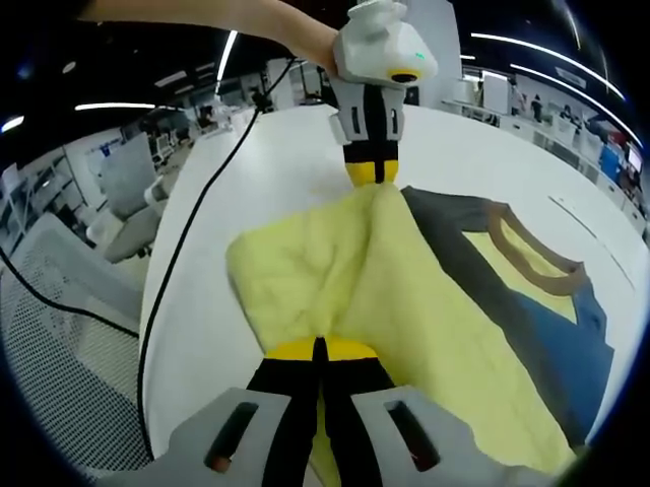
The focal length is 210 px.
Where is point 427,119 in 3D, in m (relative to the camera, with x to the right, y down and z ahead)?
(0.375, -0.442, 0.602)

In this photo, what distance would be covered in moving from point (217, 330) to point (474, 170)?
39.9cm

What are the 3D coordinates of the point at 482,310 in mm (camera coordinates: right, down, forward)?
(107, 44, 107)

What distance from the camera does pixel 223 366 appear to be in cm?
11.2

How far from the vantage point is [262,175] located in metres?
0.335

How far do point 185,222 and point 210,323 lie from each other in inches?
7.33

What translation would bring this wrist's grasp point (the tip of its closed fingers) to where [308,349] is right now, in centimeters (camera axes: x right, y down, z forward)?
(-1.7, -0.6, -3.5)

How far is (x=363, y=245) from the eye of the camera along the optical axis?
0.143m

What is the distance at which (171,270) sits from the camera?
18.8 cm

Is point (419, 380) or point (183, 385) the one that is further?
point (183, 385)

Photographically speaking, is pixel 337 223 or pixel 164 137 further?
pixel 164 137

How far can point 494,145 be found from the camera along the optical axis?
38.2cm

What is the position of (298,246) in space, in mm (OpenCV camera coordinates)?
(-17, 2, 154)

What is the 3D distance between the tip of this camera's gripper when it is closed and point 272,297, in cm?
4.8

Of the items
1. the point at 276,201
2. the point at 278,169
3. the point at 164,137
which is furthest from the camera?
the point at 164,137

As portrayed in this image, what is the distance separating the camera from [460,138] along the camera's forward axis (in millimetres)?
415

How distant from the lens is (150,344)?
0.123 m

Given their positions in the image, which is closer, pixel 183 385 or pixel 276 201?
pixel 183 385

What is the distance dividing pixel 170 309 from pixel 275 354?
130 millimetres

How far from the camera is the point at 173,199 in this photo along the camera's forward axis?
1.125 ft

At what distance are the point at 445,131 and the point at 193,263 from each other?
0.638 meters

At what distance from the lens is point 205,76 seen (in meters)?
3.879

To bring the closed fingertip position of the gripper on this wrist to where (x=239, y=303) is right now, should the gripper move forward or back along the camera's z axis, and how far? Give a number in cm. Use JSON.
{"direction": "forward", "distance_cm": 2.3}

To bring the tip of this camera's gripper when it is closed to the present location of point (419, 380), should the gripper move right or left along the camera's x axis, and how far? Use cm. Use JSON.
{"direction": "right", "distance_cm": 3.4}

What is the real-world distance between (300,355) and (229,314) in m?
0.082

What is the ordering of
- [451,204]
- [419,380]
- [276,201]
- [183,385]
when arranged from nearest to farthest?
1. [419,380]
2. [183,385]
3. [451,204]
4. [276,201]
